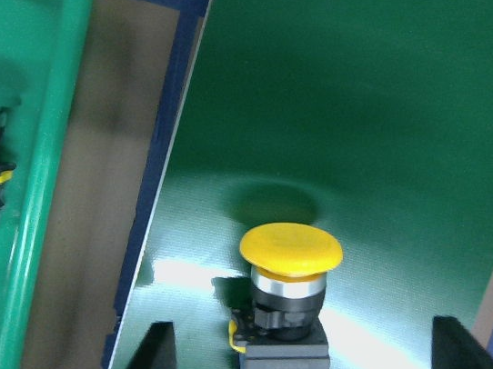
Compared with the jaws, the green tray near (34, 3) is off to the left.
Distance from the claw tips to the yellow-capped button near (286, 249) is estimated at 0.031 m.
